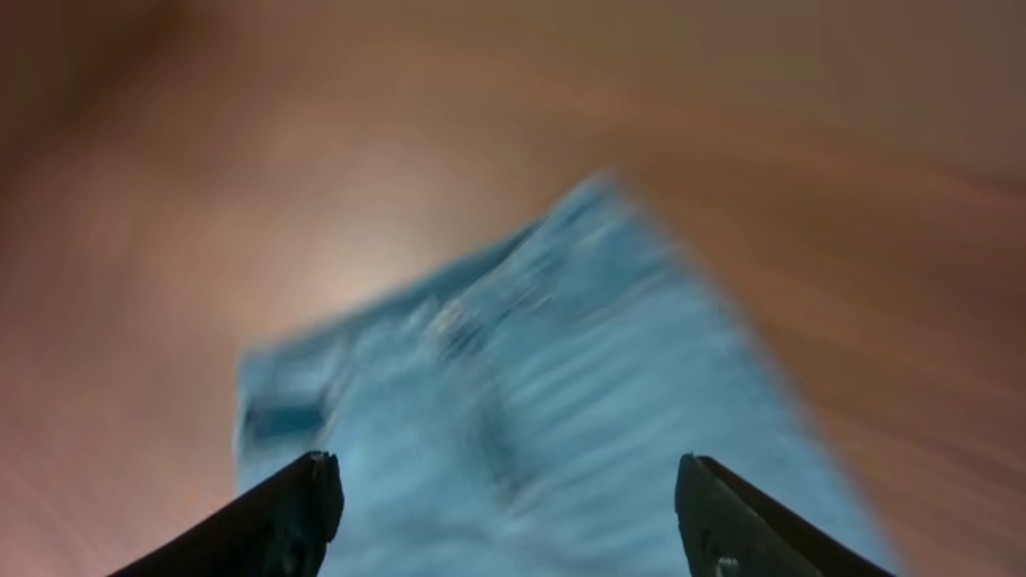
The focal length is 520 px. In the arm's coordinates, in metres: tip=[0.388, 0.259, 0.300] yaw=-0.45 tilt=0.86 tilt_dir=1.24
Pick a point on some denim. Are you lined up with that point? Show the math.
Denim: pixel (510, 395)
Spot straight below the gripper: (570, 510)
Offset right in the picture ~ -0.044 m
Offset up in the picture ~ 0.085 m
Picture right, in the arm's axes = (cos(yaw), sin(yaw)) = (cos(-0.45), sin(-0.45)) = (0.900, -0.435)
Picture up, in the arm's axes = (-sin(yaw), cos(yaw)) = (0.435, 0.900)
Move = offset right * picture right + offset up * picture up = -0.044 * (0.900, -0.435) + 0.085 * (0.435, 0.900) = (-0.003, 0.096) m
New position = tip + move = (0.388, 0.259) + (-0.003, 0.096) = (0.385, 0.355) m
Distance to move = sqrt((-0.003)**2 + 0.096**2) = 0.096 m
Lined up (within 0.02 m)? 0.096 >= 0.02, so no
